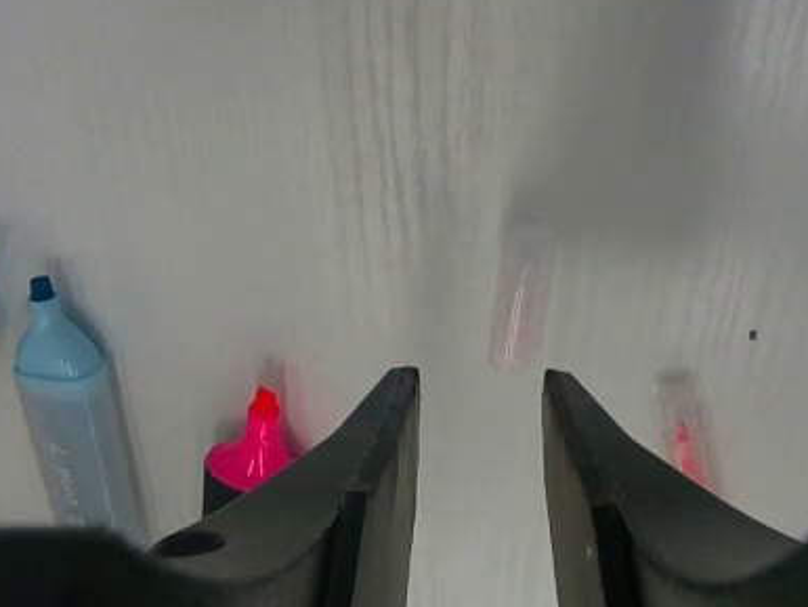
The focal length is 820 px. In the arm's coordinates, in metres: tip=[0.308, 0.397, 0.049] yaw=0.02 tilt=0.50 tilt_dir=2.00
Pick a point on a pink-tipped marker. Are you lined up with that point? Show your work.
Pink-tipped marker: pixel (240, 463)
Spot straight below the gripper: (517, 302)
Error right in the picture ≈ -0.068 m
Error up in the picture ≈ -0.045 m
Picture right, in the arm's axes = (cos(yaw), sin(yaw)) = (cos(0.02), sin(0.02)) = (1.000, 0.020)
Picture up, in the arm's axes = (-sin(yaw), cos(yaw)) = (-0.020, 1.000)
Move = error right × picture right + error up × picture up = -0.068 × (1.000, 0.020) + (-0.045) × (-0.020, 1.000) = (-0.067, -0.046) m
Target = tip + move = (0.308, 0.397) + (-0.067, -0.046) = (0.241, 0.351) m
Distance to move = √((-0.067)² + (-0.046)²) = 0.081 m
Lined up (within 0.02 m)? 0.081 ≥ 0.02, so no
